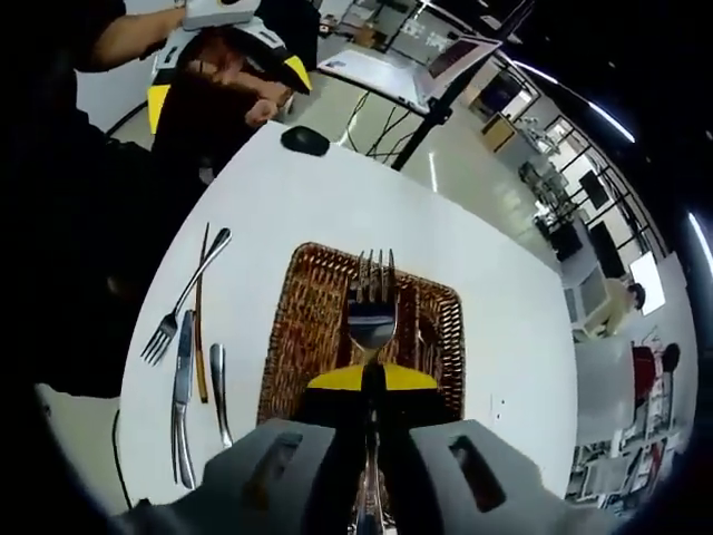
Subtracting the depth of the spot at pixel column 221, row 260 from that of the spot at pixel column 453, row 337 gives 6.2cm.
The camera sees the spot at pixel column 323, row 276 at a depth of 31.1cm.
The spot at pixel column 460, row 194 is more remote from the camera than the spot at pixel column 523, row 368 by 179.9cm.
